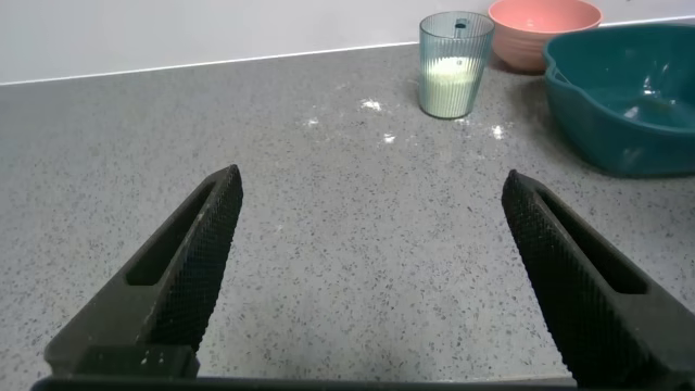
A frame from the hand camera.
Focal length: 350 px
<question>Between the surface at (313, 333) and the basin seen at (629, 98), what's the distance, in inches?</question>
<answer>18.7in</answer>
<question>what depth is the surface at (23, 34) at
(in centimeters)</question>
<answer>61.0cm</answer>
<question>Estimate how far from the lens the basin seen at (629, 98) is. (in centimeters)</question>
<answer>43.5cm</answer>
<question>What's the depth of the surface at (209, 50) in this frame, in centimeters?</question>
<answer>63.5cm</answer>
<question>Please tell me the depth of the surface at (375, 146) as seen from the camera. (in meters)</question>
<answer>0.429m</answer>
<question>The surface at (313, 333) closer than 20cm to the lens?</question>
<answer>no</answer>
